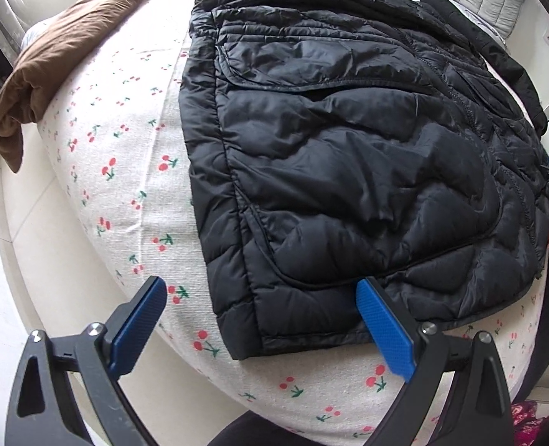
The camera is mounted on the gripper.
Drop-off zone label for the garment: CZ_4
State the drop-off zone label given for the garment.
CZ_4
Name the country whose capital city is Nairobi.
Kenya
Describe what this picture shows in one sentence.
A two-fingered gripper with blue pads is positioned over a black quilted jacket lying on a white cloth printed with red cherries, with a brown fabric item at the upper left.
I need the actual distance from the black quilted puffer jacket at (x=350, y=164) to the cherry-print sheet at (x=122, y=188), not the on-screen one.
16.0 centimeters
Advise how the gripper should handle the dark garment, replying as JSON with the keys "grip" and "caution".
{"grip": "pinch a folded edge or hem gently", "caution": "avoid snagging or tearing the thin quilted fabric"}
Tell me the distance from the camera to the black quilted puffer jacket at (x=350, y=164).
13.7 centimeters
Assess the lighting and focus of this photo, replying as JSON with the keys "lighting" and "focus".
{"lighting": "bright and fairly even", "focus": "mostly sharp"}
